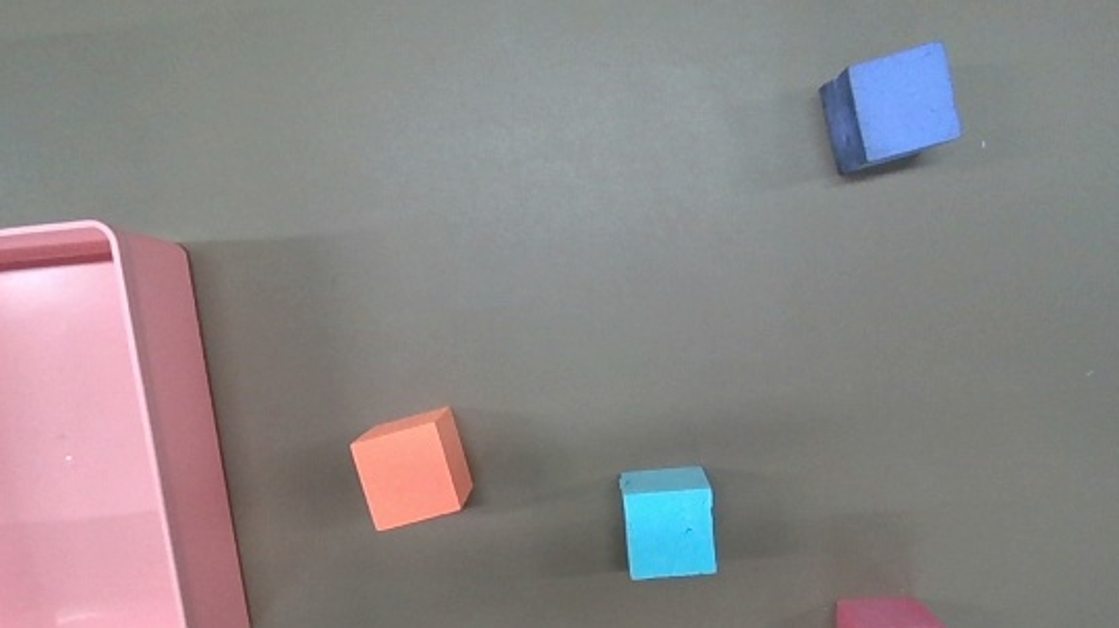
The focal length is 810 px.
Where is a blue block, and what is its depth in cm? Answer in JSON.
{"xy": [887, 108], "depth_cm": 48.5}
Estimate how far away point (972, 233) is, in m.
0.55
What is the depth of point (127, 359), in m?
0.58
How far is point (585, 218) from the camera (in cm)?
55.7
